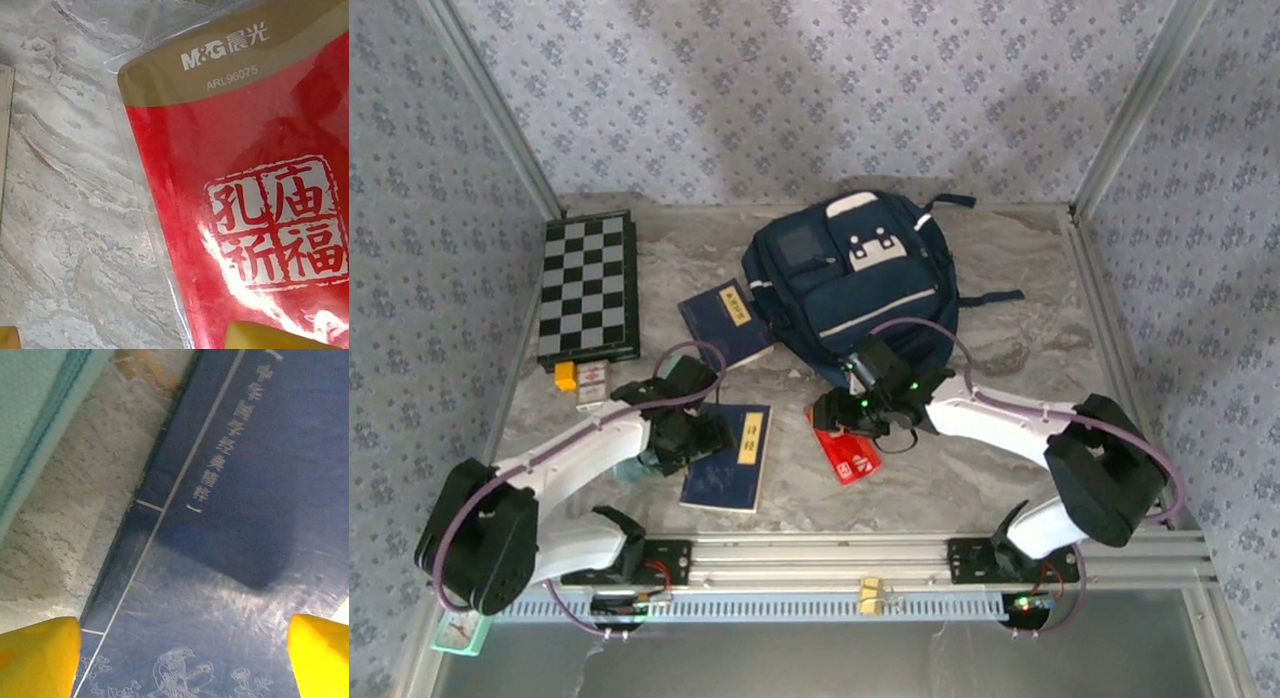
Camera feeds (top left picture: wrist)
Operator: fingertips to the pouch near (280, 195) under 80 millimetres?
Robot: Yes
